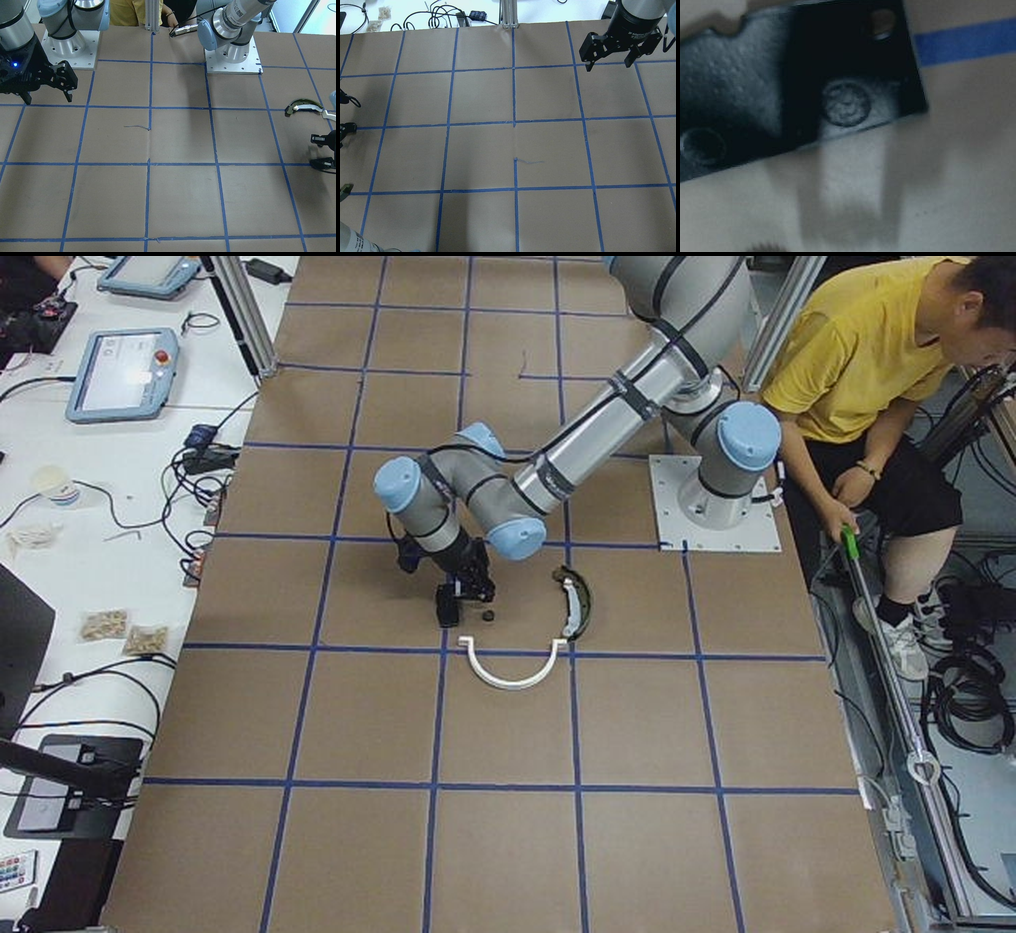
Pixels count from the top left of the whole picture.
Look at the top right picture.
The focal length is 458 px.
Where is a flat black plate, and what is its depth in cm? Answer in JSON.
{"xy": [772, 87], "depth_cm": 12.6}
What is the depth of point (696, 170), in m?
0.14
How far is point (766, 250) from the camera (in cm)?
17.6
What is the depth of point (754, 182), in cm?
15.8
